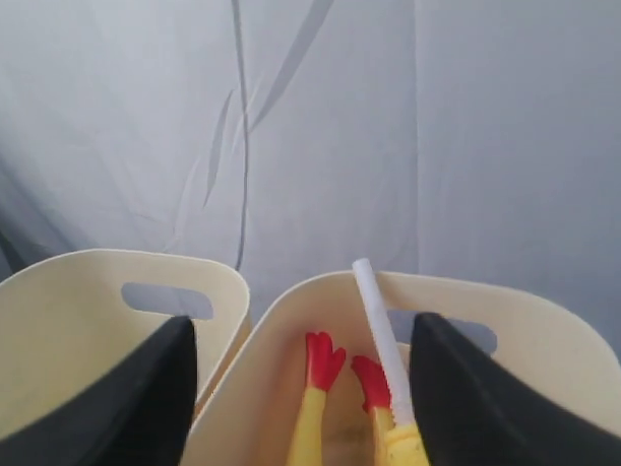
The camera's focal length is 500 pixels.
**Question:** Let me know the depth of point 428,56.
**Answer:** about 35.7 cm

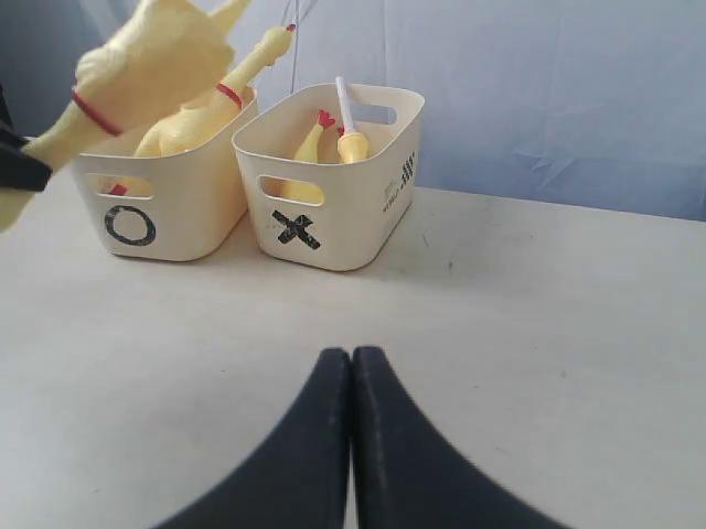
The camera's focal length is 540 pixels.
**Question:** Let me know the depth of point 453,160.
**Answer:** about 90.9 cm

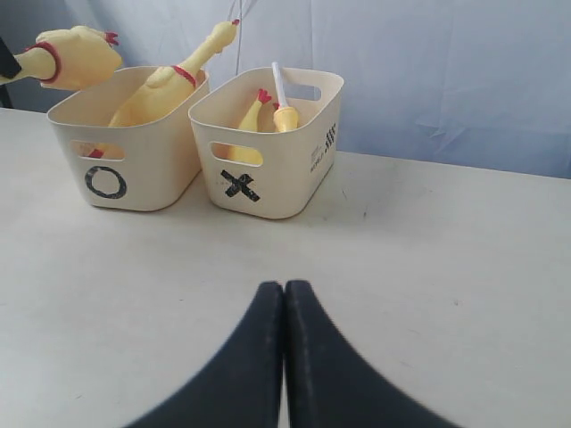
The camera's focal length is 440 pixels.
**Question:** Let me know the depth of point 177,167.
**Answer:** about 65.9 cm

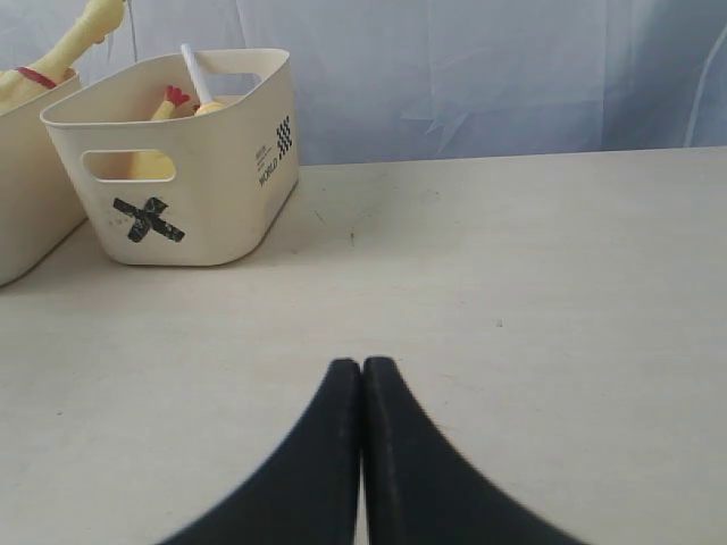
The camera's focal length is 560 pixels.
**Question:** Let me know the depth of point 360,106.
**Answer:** about 80.0 cm

